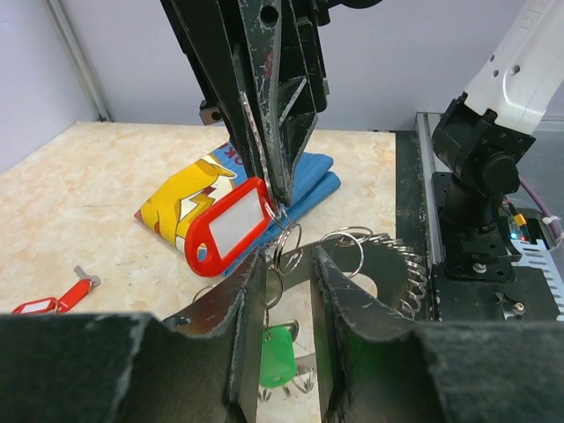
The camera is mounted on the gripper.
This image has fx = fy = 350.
Prompt: Given pixel (28, 100) and pixel (486, 212), return the one closer to the camera.
Response: pixel (486, 212)

Prompt: Given pixel (336, 14) and pixel (470, 390), return the one closer to the camera.
Response: pixel (470, 390)

Prompt: Given pixel (545, 227) and pixel (551, 97), return the one closer to the camera.
Response: pixel (551, 97)

Prompt: Kindly provide the distance between pixel (456, 249) and pixel (486, 212). Report lengths in centimetres. No need to be exact.
Response: 5

Prompt: Estimate how far from the lens pixel (456, 249) is. Report lengths in centimetres. No need to be exact.
Response: 39

Prompt: How far is pixel (470, 390) located from pixel (336, 14), in centimetres? No need to be exact.
Response: 67

